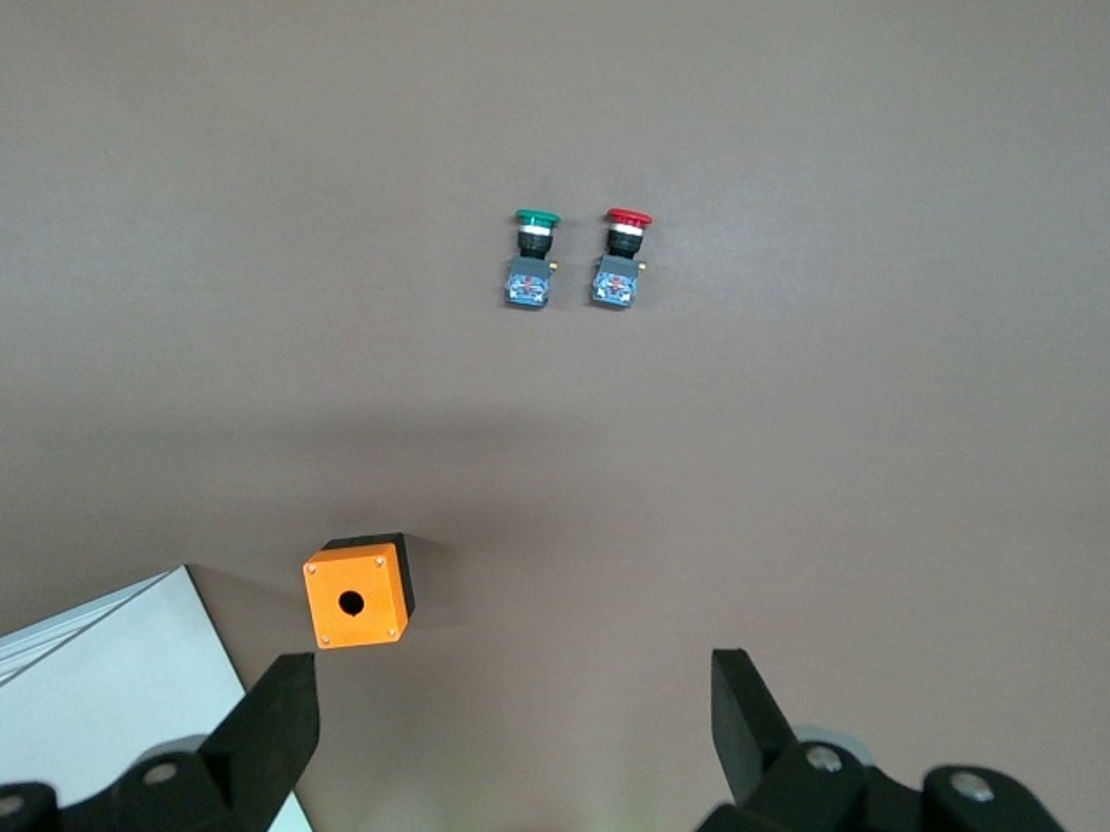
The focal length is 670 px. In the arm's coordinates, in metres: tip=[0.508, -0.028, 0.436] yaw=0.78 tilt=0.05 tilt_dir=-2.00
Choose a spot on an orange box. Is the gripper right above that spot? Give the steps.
Orange box: pixel (356, 579)
Spot straight below the gripper: (564, 419)
Offset right in the image ~ -0.175 m
Offset up in the image ~ -0.127 m
Image right, in the arm's axes = (cos(yaw), sin(yaw)) = (cos(0.78), sin(0.78)) = (0.711, 0.703)
Image up, in the arm's axes = (-sin(yaw), cos(yaw)) = (-0.703, 0.711)
Move = offset right * image right + offset up * image up = -0.175 * (0.711, 0.703) + (-0.127) * (-0.703, 0.711) = (-0.035, -0.213) m
Target = tip + move = (0.508, -0.028) + (-0.035, -0.213) = (0.473, -0.241) m
Distance to move = sqrt((-0.035)**2 + (-0.213)**2) = 0.216 m
Lined up (within 0.02 m)? 0.216 >= 0.02, so no
